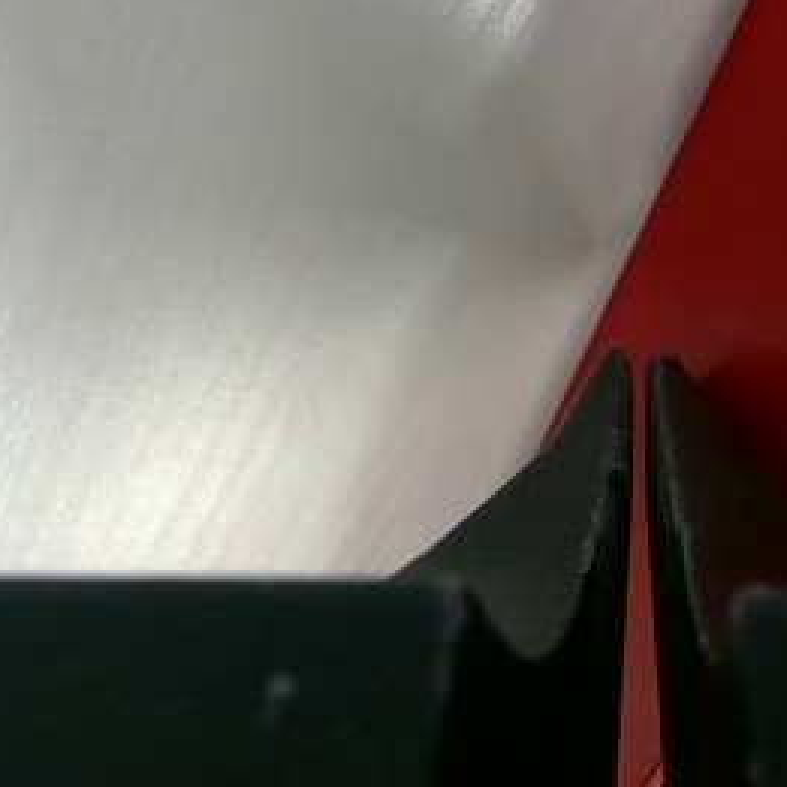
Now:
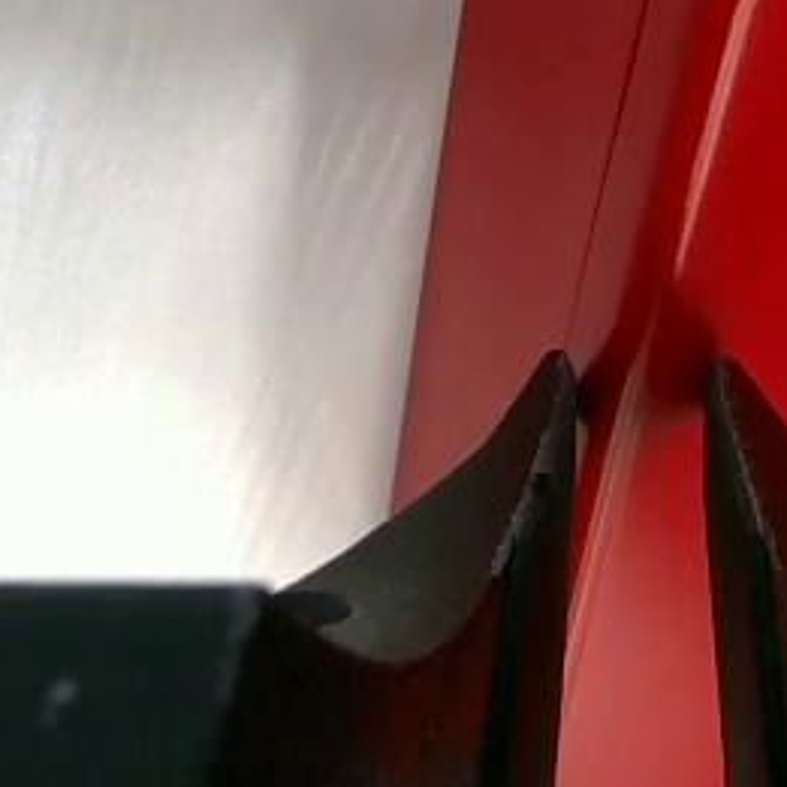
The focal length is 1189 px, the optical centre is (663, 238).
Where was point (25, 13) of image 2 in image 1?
out of view
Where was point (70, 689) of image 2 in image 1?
on the gripper
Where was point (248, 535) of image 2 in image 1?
hidden
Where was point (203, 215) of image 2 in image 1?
[165, 389]
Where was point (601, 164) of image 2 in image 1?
moved
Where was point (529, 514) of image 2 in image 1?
on the gripper
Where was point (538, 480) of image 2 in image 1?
on the gripper
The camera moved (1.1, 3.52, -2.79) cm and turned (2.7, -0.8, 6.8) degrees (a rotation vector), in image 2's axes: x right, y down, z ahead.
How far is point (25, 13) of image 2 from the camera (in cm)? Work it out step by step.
Match in image 1: out of view, so can't triangulate
Depth: about 14.5 cm
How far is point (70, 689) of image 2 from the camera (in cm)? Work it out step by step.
Match in image 1: it moves with the camera, so can't triangulate
Depth: about 3.2 cm
